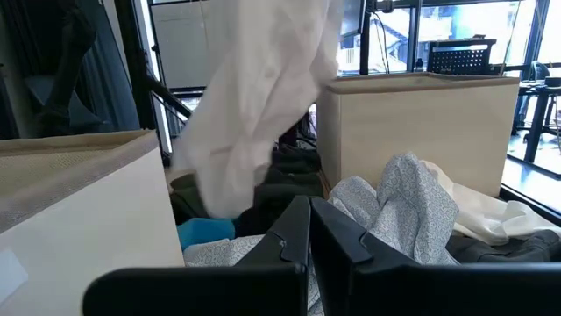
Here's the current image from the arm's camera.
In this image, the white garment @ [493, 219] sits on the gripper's right.
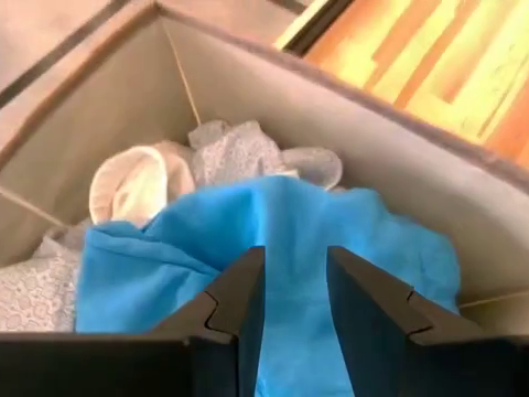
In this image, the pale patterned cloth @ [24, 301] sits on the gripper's left.
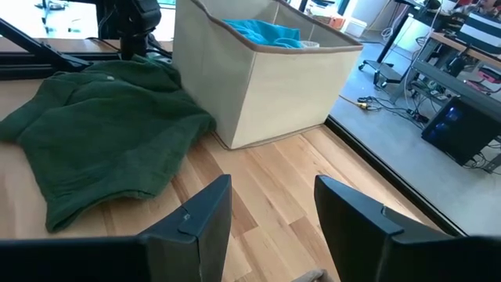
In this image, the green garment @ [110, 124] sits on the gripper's left.
